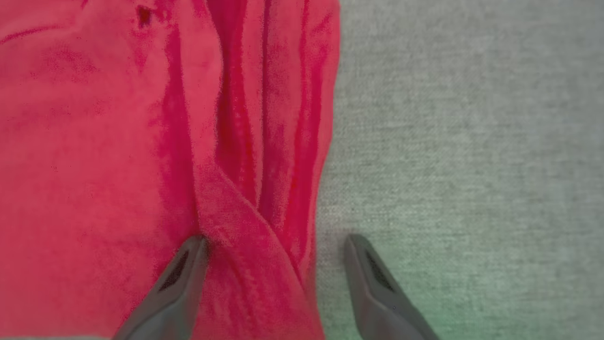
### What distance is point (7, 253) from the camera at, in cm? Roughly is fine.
10

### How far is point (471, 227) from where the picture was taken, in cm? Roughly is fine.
10

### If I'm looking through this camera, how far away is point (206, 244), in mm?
99

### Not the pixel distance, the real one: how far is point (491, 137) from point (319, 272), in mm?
65

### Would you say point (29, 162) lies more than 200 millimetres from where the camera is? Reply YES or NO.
NO

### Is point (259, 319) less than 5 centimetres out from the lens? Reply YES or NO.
NO

